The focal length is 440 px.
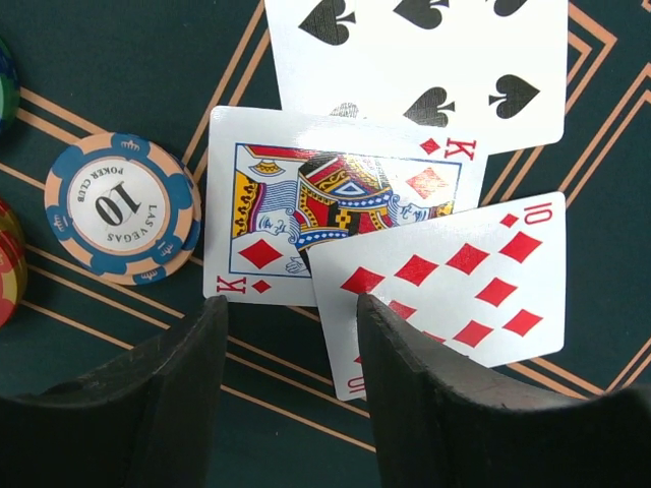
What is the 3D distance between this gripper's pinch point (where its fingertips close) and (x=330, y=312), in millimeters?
16

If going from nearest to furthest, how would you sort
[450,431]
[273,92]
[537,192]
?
[450,431]
[273,92]
[537,192]

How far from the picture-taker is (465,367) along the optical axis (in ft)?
0.285

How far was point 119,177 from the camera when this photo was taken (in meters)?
0.115

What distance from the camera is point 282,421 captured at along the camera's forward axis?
16.6cm

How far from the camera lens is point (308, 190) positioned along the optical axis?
0.140 meters

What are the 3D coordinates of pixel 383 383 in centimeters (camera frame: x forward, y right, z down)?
(10.5, 1.4, 3.3)

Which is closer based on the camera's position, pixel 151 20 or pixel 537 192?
pixel 151 20

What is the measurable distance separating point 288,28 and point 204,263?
75 millimetres

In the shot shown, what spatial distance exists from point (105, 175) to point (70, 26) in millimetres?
44

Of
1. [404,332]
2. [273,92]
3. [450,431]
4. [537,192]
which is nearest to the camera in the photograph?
[450,431]

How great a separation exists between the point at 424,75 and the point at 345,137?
3.0 centimetres

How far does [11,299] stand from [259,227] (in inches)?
2.99

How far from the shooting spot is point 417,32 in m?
0.131

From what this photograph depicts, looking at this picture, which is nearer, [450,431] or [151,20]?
[450,431]

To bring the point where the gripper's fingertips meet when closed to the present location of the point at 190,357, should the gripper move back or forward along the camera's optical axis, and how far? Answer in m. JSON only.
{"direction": "back", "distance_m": 0.053}

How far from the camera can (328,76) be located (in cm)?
13.1

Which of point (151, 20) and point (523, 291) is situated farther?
point (523, 291)

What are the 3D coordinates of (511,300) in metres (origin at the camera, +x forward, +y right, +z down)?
(0.161, 0.066, 0.020)

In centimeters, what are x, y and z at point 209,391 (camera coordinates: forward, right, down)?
(11.5, -3.1, 3.9)

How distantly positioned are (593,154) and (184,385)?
0.145 meters

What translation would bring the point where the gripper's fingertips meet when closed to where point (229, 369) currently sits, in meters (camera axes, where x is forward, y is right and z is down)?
(0.009, -0.022, 0.017)

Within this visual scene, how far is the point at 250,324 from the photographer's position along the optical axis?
0.152m

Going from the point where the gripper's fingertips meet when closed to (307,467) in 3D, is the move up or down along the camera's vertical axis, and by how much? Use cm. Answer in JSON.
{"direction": "down", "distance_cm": 6.1}

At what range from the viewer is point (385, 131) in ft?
0.452

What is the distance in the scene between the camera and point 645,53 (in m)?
0.144

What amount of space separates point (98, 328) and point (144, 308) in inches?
0.71
